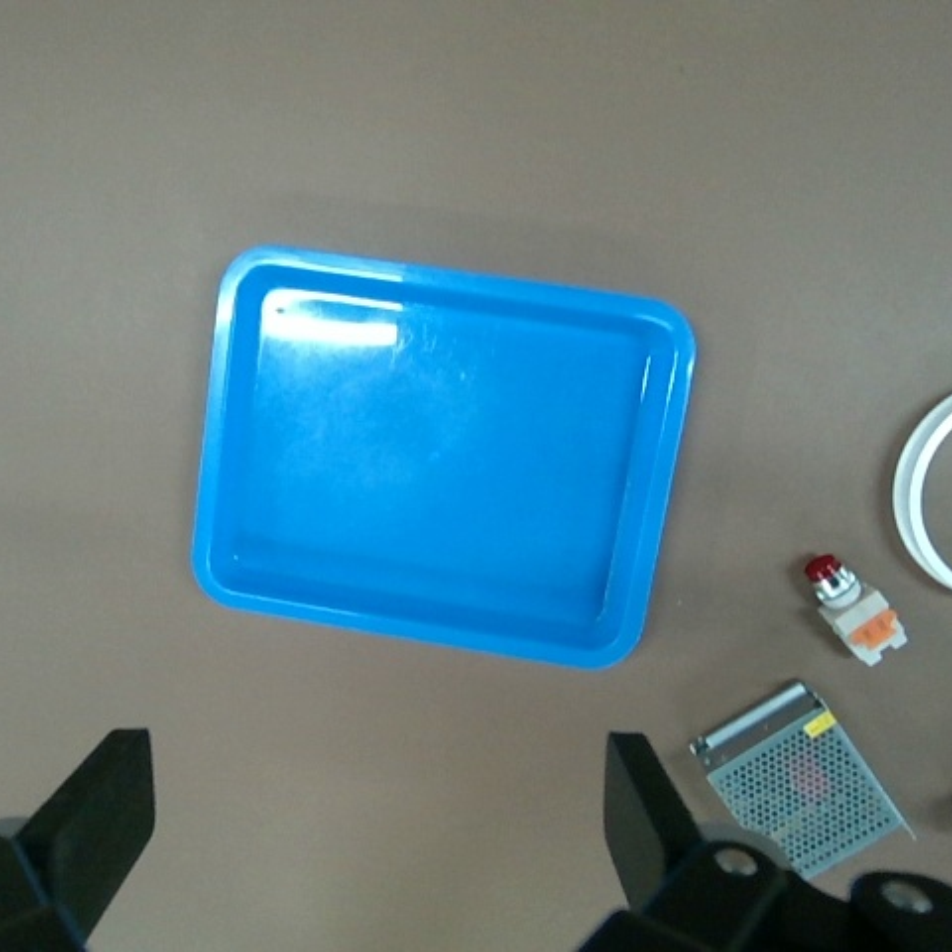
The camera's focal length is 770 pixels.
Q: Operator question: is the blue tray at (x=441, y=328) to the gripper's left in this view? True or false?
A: False
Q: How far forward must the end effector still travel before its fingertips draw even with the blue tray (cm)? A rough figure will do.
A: 41 cm
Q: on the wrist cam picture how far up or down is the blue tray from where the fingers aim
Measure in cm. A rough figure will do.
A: Up: 14 cm
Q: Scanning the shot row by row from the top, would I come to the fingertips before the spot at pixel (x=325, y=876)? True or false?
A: True
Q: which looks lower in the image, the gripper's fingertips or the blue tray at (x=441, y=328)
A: The gripper's fingertips
